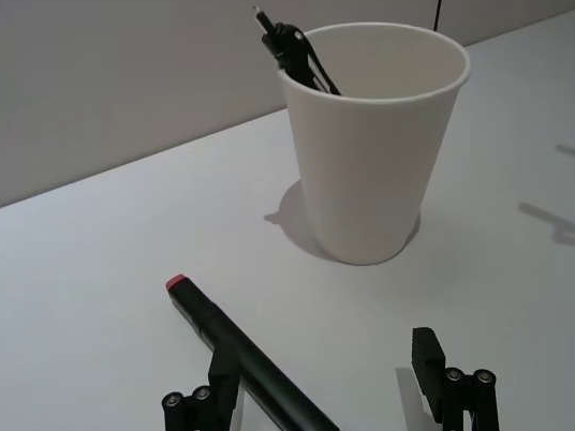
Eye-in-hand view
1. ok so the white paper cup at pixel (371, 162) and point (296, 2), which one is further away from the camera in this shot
Point (296, 2) is farther.
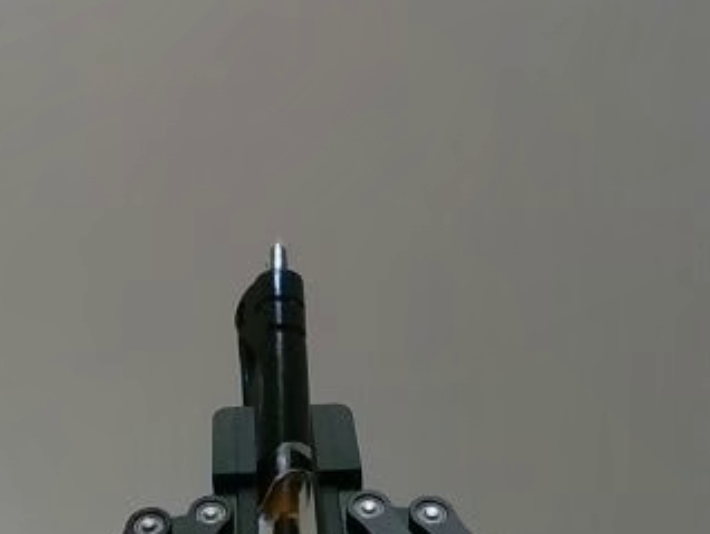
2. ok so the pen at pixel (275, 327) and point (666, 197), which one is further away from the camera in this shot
Point (666, 197) is farther.
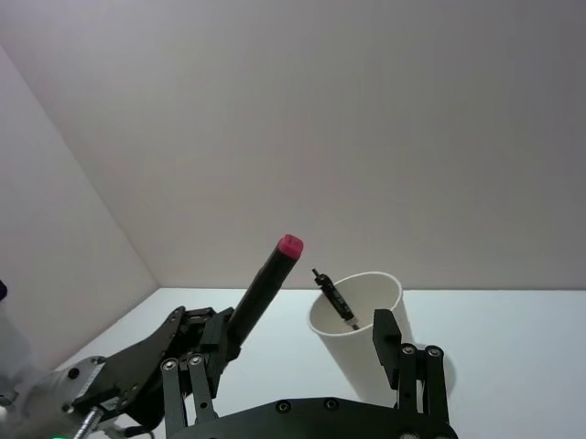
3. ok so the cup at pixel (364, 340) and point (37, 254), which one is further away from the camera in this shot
Point (37, 254) is farther.
